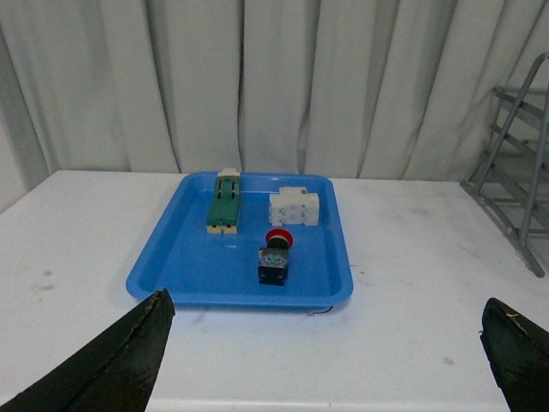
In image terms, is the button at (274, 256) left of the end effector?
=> Yes
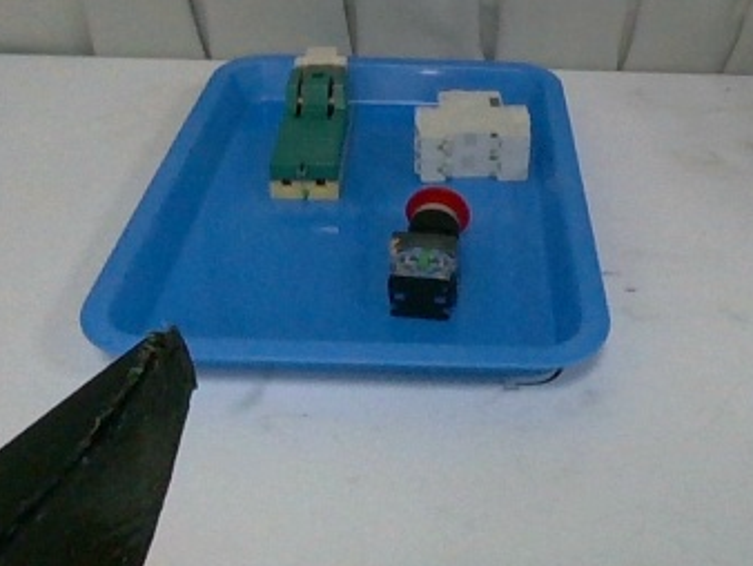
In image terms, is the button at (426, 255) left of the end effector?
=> Yes
